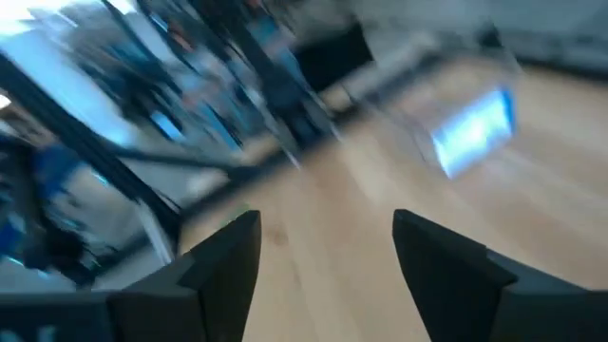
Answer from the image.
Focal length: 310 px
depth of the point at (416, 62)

Looks like 0.657m.

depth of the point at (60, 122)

Looks like 0.526m.

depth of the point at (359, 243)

Looks like 0.409m.

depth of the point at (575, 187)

Looks like 0.321m.

